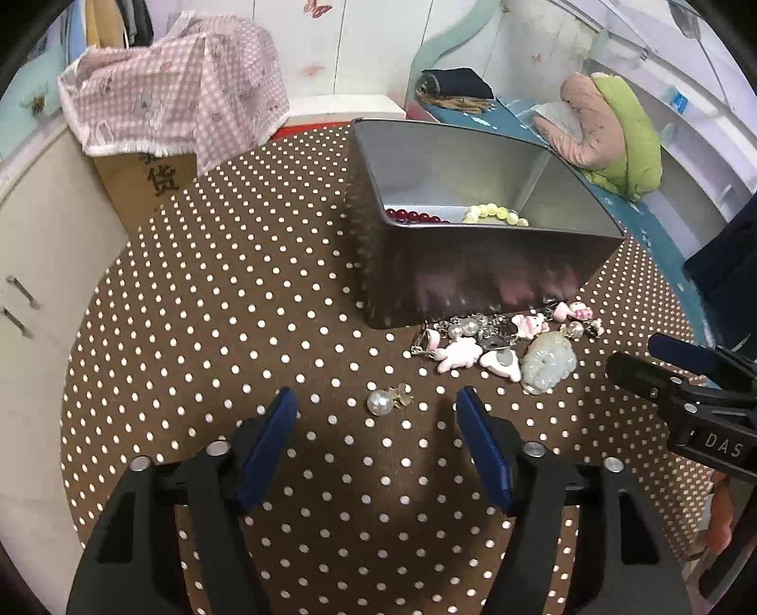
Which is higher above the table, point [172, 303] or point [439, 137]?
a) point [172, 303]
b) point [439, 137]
b
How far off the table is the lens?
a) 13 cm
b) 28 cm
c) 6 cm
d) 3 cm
a
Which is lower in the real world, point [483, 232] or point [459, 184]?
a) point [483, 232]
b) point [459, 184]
b
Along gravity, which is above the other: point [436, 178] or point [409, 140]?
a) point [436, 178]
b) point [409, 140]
b
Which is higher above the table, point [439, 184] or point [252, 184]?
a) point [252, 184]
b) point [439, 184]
b
